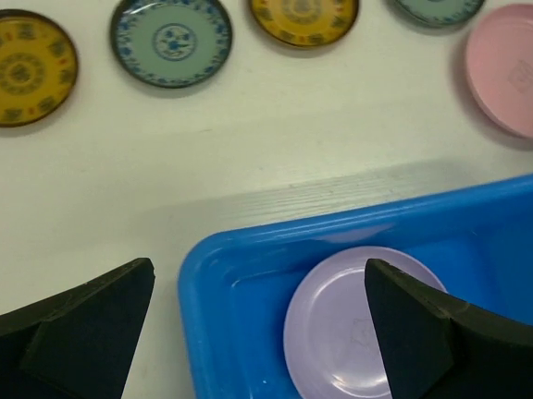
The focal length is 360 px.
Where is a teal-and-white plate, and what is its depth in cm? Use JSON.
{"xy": [430, 13], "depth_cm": 49.9}
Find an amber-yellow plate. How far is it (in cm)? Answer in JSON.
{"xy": [303, 23], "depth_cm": 47.6}
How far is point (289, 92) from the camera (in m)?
0.460
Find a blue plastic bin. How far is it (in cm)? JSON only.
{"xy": [494, 240], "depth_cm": 42.5}
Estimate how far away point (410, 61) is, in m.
0.488
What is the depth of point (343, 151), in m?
0.454
